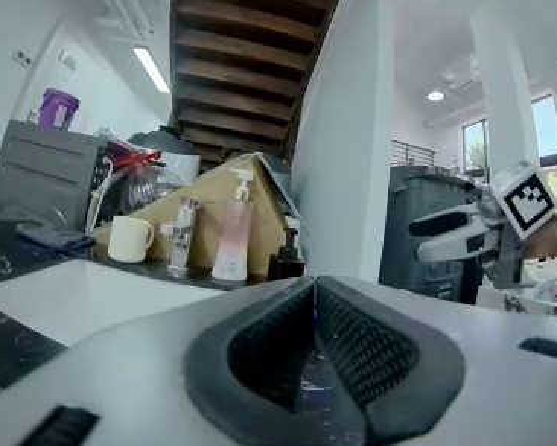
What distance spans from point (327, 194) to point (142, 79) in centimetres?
337.9

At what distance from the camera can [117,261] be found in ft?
1.595

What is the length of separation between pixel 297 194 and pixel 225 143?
37.50 inches

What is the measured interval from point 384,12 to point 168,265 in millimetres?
1464

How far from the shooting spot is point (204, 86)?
1.906m

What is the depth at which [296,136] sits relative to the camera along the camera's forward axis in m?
2.612

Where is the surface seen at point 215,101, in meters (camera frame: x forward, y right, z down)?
(1.949, -0.628, -1.114)

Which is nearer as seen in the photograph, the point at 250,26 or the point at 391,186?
the point at 391,186

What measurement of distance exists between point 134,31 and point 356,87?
2.413 m

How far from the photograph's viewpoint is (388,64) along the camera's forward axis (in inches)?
32.90

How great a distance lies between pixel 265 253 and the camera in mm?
604

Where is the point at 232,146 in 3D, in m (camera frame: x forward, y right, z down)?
(2.385, -0.517, -0.802)

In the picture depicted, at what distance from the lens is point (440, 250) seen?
0.236 m

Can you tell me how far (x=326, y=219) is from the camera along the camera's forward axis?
4.419ft

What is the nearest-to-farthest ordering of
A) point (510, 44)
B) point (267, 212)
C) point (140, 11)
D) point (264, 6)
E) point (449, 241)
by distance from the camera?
1. point (449, 241)
2. point (267, 212)
3. point (510, 44)
4. point (264, 6)
5. point (140, 11)

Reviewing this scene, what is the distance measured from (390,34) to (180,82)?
6.114ft

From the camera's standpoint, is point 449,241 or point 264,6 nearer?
point 449,241

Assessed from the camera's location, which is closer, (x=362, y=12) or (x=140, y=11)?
(x=362, y=12)

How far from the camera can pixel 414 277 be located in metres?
0.978

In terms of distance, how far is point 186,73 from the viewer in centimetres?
168.8

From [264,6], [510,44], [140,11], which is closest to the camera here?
[510,44]

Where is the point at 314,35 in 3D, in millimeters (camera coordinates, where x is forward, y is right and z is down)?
(1397, 245, -1451)

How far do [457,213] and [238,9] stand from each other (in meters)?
1.968
